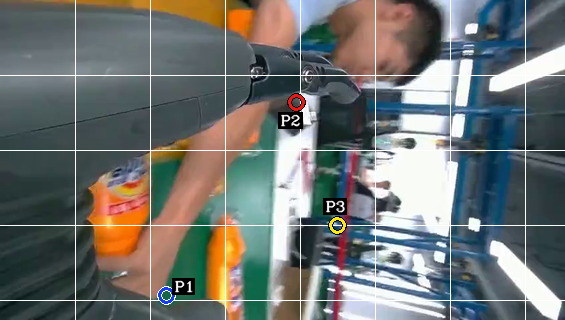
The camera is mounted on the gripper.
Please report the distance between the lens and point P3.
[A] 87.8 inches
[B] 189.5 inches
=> A
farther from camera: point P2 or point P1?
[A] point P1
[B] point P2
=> B
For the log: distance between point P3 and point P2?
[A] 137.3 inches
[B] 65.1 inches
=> B
